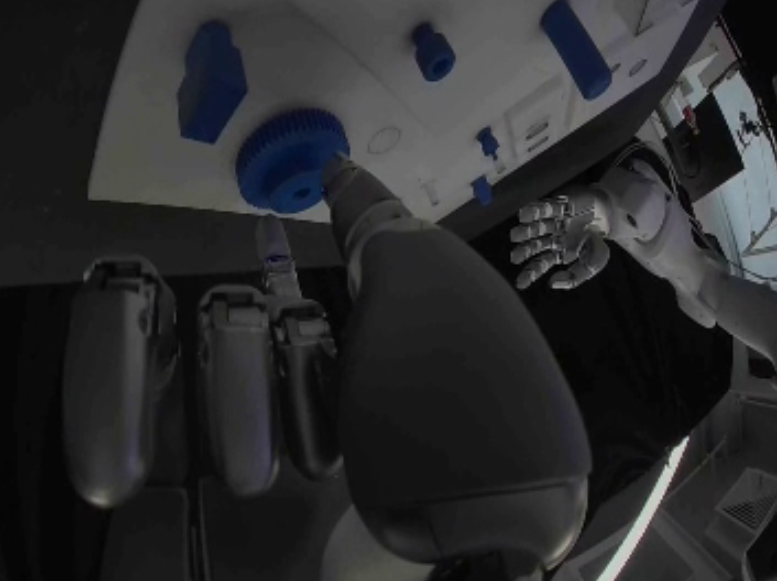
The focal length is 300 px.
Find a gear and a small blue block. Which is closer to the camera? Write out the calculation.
Gear: at (291, 159), depth ~ 13.4 cm
Small blue block: at (210, 82), depth ~ 6.9 cm
Compare the depths: 6.9 < 13.4
Closer to the camera: small blue block
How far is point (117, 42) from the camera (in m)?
0.071
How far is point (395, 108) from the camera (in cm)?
15.5
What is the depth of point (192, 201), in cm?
15.0
